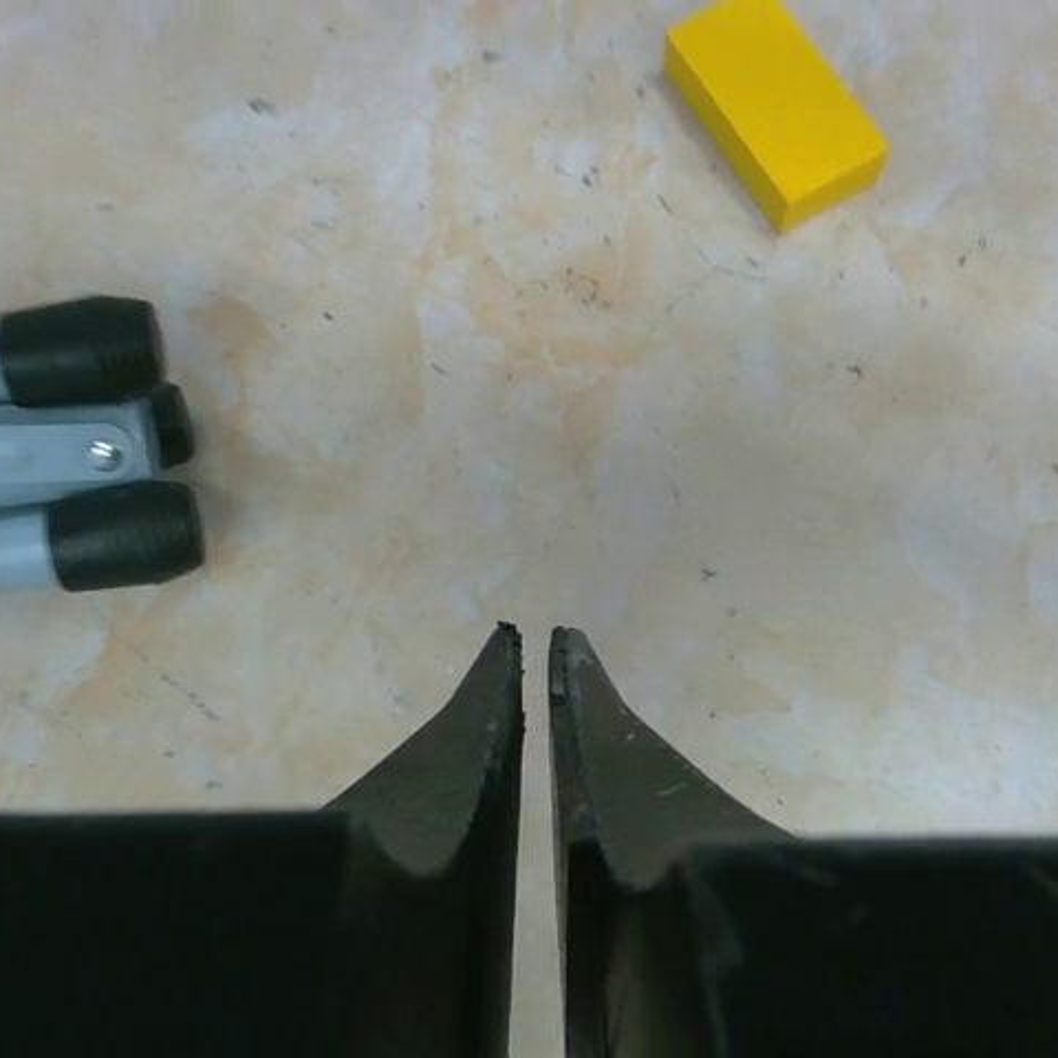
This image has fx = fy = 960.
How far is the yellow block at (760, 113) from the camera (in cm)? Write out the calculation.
True size ≈ 2.8 cm
Opposite edges: (717, 145), (830, 64)
Apparent size = √((830 - 717)² + (145 - 64)²) = 139 px
Depth = focal length × true size / apparent size = 960 × 2.8 / 139 = 19.3 cm
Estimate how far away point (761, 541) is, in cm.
19.1
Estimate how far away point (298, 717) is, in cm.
19.4
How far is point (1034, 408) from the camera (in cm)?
19.0
